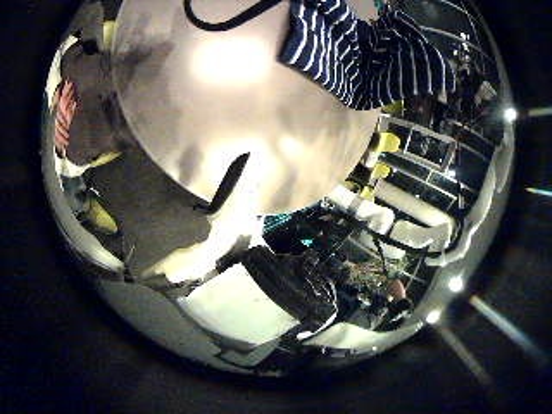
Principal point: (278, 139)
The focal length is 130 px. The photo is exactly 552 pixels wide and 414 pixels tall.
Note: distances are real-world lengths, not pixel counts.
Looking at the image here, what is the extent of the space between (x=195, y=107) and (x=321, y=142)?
0.249m

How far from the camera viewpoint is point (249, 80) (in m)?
0.146

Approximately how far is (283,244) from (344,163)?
0.376 metres

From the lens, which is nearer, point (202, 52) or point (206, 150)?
point (202, 52)

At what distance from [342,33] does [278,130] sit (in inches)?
8.79

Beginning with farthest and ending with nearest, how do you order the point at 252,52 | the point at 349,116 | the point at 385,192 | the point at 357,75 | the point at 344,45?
the point at 385,192 > the point at 349,116 > the point at 357,75 > the point at 344,45 > the point at 252,52

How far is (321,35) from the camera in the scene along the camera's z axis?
165 mm

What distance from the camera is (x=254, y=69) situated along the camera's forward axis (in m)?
0.146

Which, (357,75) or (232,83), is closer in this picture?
(232,83)

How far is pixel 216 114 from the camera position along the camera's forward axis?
13.7cm

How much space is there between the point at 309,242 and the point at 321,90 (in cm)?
54.2

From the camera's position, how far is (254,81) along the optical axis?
0.151 meters

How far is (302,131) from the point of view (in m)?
0.235

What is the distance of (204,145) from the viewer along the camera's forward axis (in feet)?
0.455

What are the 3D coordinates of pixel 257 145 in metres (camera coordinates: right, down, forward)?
(-0.029, 0.009, 0.184)

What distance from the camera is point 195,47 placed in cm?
9.9

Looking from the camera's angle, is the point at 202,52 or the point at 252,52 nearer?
the point at 202,52

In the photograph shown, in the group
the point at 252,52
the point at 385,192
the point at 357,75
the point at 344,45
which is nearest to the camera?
the point at 252,52

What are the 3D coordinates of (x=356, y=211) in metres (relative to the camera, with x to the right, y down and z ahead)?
(0.325, 0.298, 0.448)

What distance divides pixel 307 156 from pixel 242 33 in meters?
0.238

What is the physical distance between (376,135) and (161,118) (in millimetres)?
3355

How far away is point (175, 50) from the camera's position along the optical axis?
8.8cm

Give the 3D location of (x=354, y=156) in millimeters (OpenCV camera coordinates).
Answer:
(302, 65, 468)
